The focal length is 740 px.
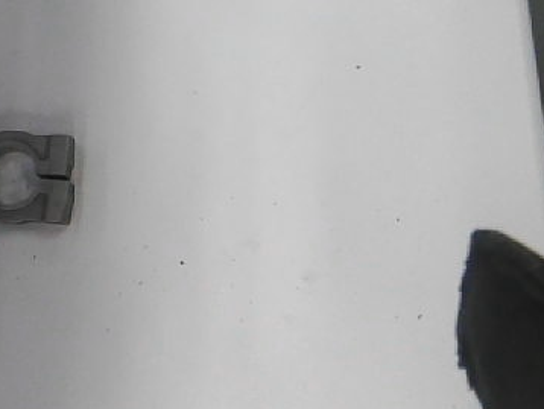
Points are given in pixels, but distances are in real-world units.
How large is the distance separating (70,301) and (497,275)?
25.2 centimetres

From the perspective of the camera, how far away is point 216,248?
1.088 feet

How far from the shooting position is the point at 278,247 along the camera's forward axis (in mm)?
333

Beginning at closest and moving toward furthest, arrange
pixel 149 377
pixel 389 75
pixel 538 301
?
pixel 538 301 < pixel 149 377 < pixel 389 75

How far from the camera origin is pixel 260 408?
1.060 feet

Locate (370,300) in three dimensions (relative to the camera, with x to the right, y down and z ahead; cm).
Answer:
(4.2, 4.0, 33.2)

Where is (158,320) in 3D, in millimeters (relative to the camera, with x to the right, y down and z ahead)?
(-49, 49, 326)

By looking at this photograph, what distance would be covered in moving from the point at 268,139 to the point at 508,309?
0.245 m

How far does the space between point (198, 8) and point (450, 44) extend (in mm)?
121

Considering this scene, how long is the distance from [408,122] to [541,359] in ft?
0.852

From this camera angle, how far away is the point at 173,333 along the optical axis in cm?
32.5

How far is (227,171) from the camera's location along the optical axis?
13.28 inches

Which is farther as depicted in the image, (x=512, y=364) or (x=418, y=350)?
(x=418, y=350)

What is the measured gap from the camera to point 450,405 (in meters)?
0.328

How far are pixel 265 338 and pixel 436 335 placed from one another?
72 mm

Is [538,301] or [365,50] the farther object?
[365,50]

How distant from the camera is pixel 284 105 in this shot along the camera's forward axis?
344 millimetres

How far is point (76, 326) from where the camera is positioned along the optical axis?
0.323 metres

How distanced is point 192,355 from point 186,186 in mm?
72

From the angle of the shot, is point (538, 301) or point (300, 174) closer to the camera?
point (538, 301)

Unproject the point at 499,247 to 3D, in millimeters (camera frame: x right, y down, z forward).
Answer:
(31, 6, 107)

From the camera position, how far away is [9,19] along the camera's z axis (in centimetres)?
34.2

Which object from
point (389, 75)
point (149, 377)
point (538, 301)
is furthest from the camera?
point (389, 75)
